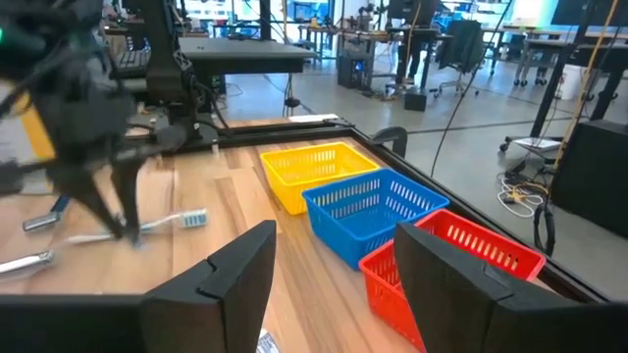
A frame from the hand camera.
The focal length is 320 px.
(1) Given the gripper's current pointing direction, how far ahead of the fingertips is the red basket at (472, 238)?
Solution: around 206 mm
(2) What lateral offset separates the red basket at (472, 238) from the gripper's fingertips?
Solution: right: 164 mm
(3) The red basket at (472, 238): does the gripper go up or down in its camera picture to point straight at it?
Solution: down
